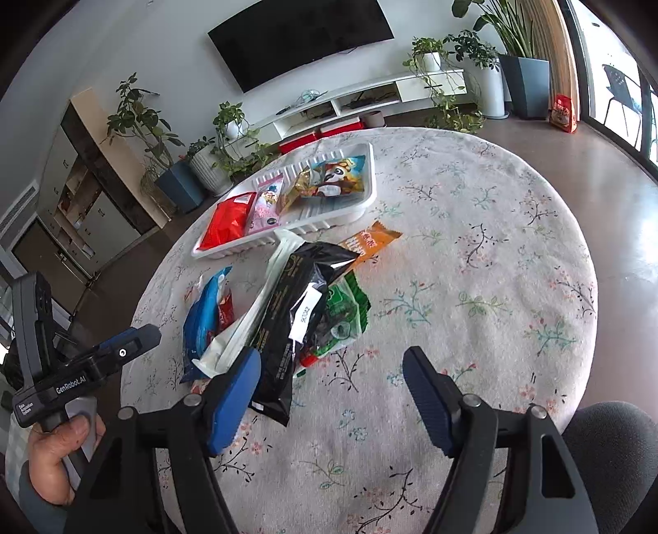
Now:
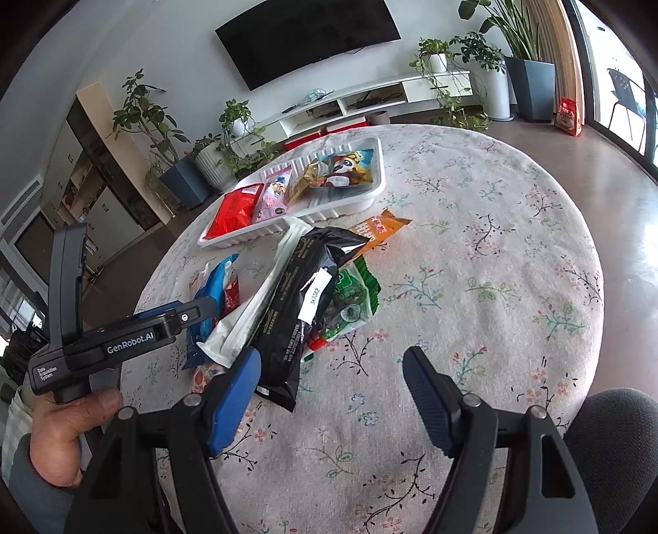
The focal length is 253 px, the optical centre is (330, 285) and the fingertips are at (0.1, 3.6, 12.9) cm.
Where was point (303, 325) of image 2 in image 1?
[294, 344]
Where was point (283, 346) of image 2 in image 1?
[275, 365]
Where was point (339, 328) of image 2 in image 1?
[330, 346]
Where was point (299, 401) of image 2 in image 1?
[292, 416]
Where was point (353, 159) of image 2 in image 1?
[344, 168]
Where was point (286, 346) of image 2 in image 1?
[278, 365]
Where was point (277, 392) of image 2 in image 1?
[271, 408]
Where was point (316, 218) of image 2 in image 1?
[308, 229]
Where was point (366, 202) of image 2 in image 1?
[357, 213]
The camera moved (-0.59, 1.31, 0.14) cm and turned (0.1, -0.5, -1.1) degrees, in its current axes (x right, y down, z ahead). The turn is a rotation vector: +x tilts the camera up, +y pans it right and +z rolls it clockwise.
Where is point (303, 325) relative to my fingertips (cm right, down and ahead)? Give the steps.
In image 1: (294, 344)
Lens distortion: small
With the camera's turn undone = (294, 344) rotated by (-0.1, 0.5, 1.1) degrees = (295, 344)
Shift in y = 344 - 325 = 19 px
Pixels from centre = 344 - 285 = 59 px
Depth = (focal length * move down - pixels from centre * move ahead) / shift = (253 * 1.31 - 59 * 0.14) / 19 = (331.43 - 8.26) / 19 = 323.17 / 19 = 17.0 cm
Right of the camera = (x - centre x) * depth / focal length = (303 - 330) * 17.0 / 253 = -1.8 cm
Down from the camera = (y - centre y) * depth / focal length = (325 - 285) * 17.0 / 253 = 2.7 cm
Offset = (right, down, depth) - fingertips = (-1.8, 2.7, 17.0) - (0.1, 3.6, 12.9) = (-1.9, -0.9, 4.1) cm
Would the fingertips close on that exact spot? no
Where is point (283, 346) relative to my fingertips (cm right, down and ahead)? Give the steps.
In image 1: (275, 365)
Lens distortion: too large to triangulate
Depth ~ 16.2 cm
Right of the camera = (x - centre x) * depth / focal length = (283 - 330) * 16.2 / 253 = -3.0 cm
Down from the camera = (y - centre y) * depth / focal length = (346 - 285) * 16.2 / 253 = 3.9 cm
Offset = (right, down, depth) - fingertips = (-3.0, 3.9, 16.2) - (0.1, 3.6, 12.9) = (-3.1, 0.3, 3.3) cm
Would the fingertips close on that exact spot? no
